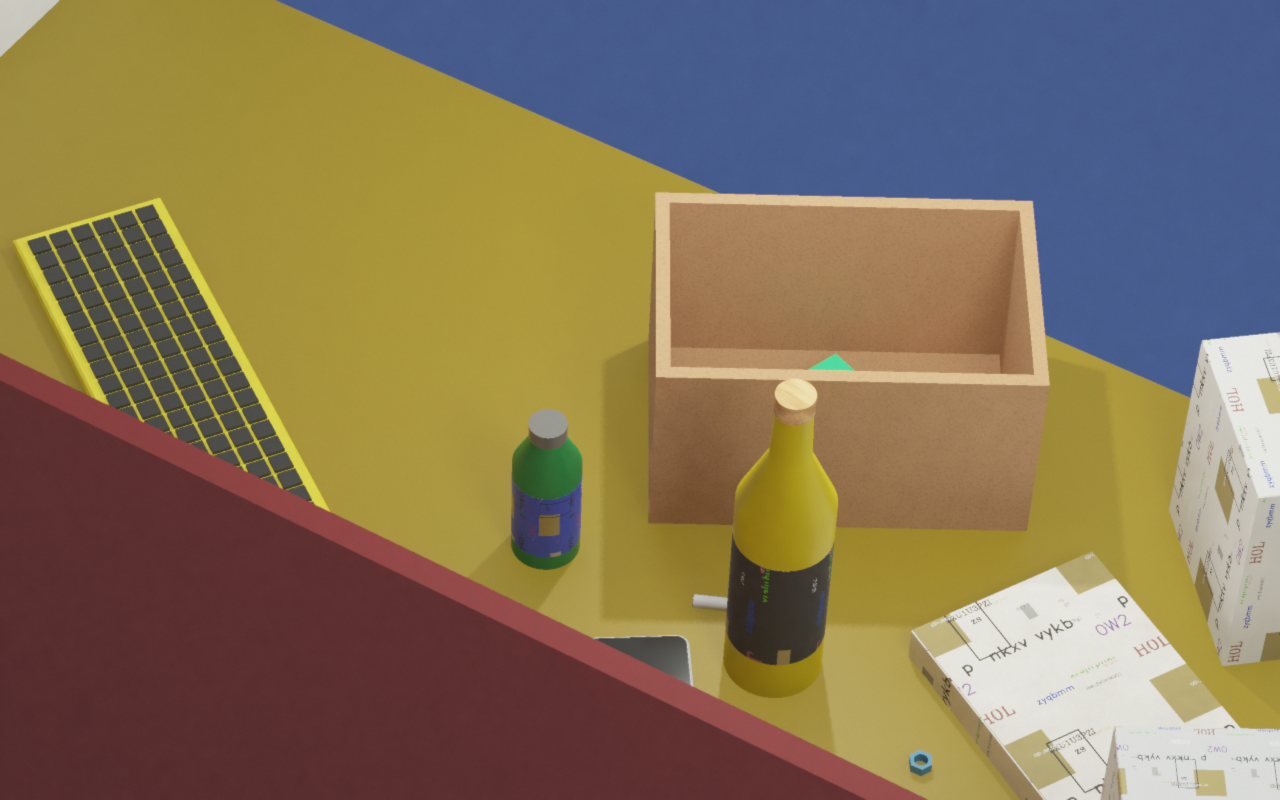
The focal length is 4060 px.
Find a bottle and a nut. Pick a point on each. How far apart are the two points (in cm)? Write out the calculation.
Bottle: pixel (781, 557), depth ≈ 297.7 cm
Nut: pixel (922, 758), depth ≈ 306.0 cm
Gap across the image ≈ 18.9 cm
Depth gap = 306.0 − 297.7 = 8.3 cm
Total distance = √(gap across the image² + depth gap²) = √(18.9² + 8.3²) = 20.6 cm
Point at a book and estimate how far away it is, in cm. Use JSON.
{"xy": [1059, 678], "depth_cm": 308.0}
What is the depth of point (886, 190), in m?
4.503
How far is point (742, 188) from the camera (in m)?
4.498
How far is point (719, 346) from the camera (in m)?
3.339
